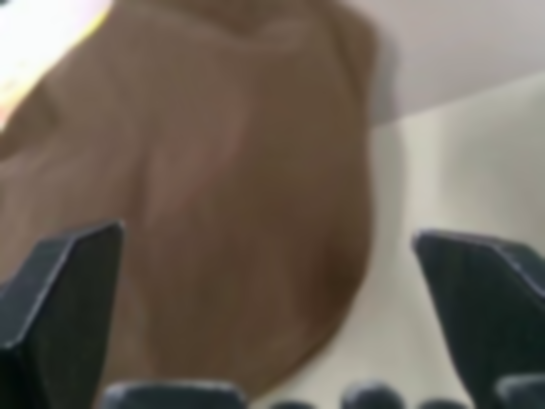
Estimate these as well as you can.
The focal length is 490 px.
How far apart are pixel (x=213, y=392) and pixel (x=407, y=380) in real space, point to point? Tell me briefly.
Roughly 9.9 cm.
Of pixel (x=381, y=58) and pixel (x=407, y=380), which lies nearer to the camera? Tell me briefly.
It looks like pixel (x=407, y=380) is nearer.
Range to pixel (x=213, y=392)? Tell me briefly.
Pixel (x=213, y=392) sits about 5.4 cm away.
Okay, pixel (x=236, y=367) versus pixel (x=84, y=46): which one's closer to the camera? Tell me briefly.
Pretty sure it's pixel (x=236, y=367).
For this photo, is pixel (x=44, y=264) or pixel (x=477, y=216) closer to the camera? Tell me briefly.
Pixel (x=44, y=264) is closest.
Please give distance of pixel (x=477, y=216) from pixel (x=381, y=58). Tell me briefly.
~10.1 cm
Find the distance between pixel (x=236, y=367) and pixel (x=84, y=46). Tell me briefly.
It's about 18.4 cm.
